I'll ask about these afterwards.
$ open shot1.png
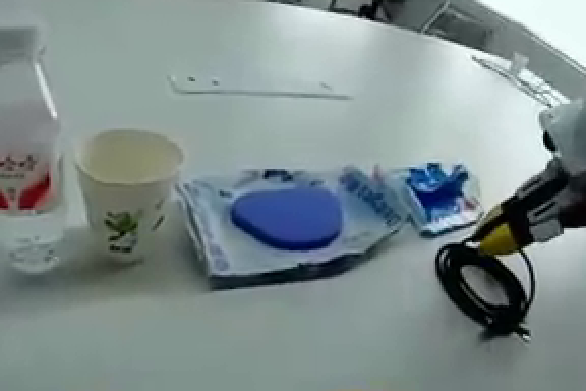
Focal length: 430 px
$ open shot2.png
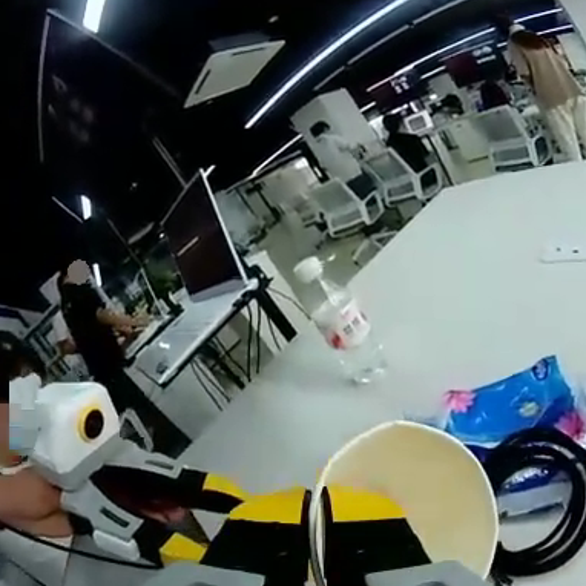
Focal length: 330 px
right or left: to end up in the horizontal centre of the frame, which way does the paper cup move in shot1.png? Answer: right
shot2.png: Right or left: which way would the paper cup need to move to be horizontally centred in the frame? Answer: left
